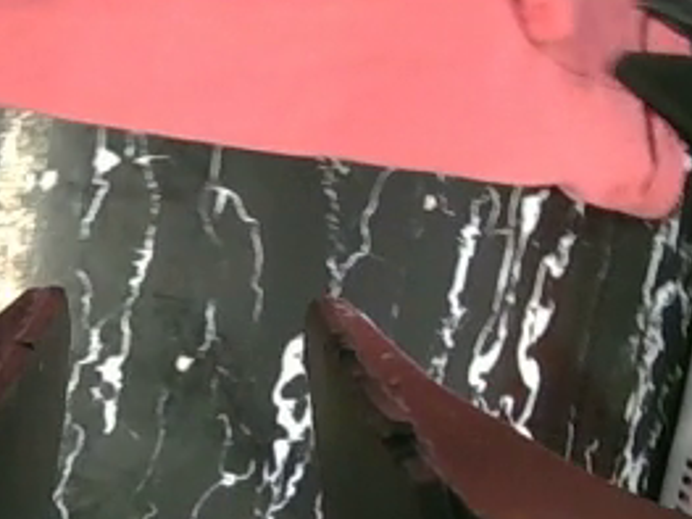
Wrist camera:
Q: depth of the point at (388,188)
A: 16.2 in from the camera.
Q: From the point at (164,138), how far is the point at (527,264)?
A: I get 9.4 in.
Q: Depth of the point at (111,138) from the viewer?
A: Estimated at 12.0 in.
